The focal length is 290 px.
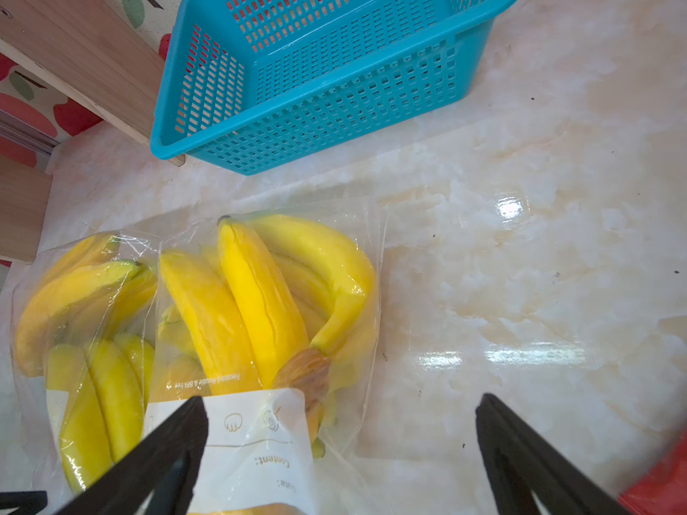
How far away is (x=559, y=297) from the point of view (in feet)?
0.707

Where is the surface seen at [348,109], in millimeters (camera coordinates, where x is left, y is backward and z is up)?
(-5, -272, 132)

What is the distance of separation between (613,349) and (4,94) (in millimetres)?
996

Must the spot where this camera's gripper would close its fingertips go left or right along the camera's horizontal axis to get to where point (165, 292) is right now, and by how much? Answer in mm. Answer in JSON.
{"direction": "left", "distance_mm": 142}

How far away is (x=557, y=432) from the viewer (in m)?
0.196

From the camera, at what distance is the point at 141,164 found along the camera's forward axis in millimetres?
488

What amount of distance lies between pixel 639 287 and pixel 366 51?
348mm

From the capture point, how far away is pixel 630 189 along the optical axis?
0.714 ft

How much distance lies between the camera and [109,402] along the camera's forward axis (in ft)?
0.848

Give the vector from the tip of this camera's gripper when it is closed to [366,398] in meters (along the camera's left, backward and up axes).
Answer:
(-0.020, -0.147, -0.061)

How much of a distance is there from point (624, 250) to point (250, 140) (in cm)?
32.7

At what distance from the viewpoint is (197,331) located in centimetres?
19.0

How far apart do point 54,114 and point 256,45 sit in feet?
1.753

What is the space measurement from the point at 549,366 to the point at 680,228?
0.409ft

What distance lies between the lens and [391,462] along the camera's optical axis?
0.740 ft

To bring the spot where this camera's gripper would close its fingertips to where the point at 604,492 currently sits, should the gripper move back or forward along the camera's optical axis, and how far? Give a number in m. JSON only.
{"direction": "back", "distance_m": 0.033}

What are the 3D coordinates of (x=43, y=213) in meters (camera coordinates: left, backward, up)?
(0.615, -0.577, 0.084)

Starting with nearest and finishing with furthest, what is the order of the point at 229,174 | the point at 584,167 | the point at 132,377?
the point at 584,167
the point at 132,377
the point at 229,174

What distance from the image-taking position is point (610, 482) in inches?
7.13

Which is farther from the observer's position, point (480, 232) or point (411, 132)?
point (411, 132)

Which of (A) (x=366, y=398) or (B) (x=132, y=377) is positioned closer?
(A) (x=366, y=398)

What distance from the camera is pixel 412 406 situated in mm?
231

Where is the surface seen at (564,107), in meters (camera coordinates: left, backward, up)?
(-0.193, -0.252, 0.122)

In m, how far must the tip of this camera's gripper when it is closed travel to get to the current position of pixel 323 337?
0.091

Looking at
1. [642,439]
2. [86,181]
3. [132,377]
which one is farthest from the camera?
[86,181]

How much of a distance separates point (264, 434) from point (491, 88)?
0.334 meters
